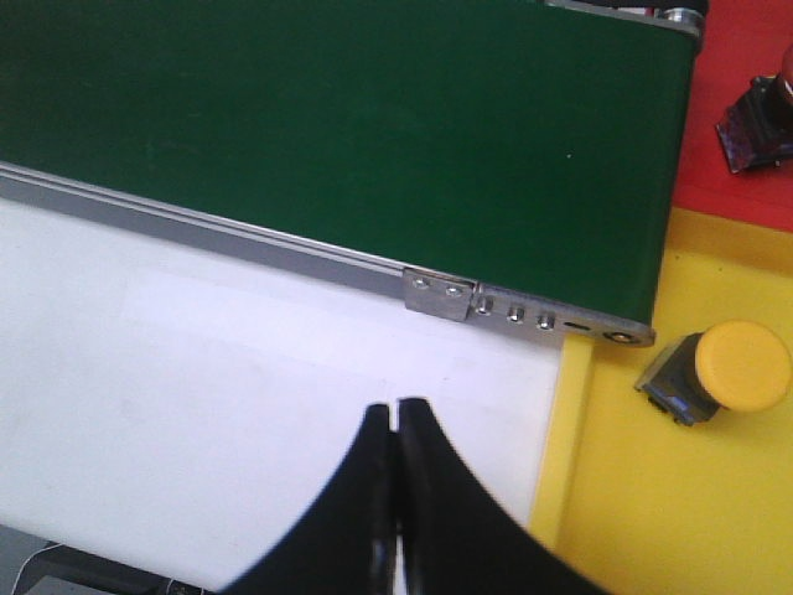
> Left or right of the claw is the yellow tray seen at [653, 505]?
right
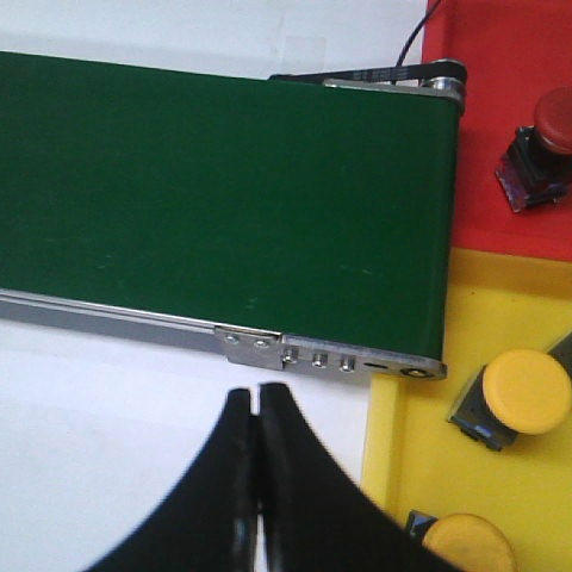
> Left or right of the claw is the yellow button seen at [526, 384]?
right
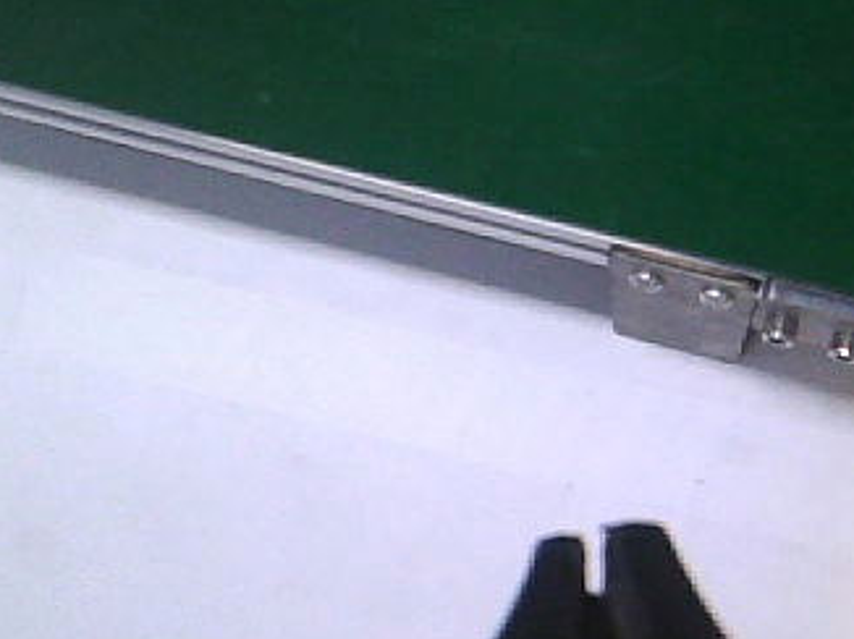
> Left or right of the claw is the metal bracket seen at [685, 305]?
right
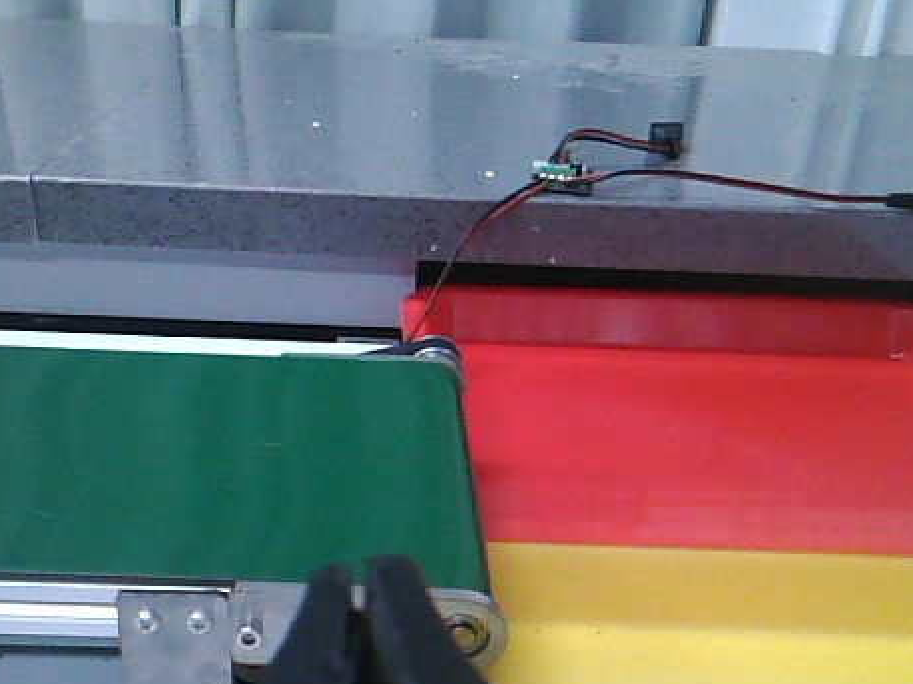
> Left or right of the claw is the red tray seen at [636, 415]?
right
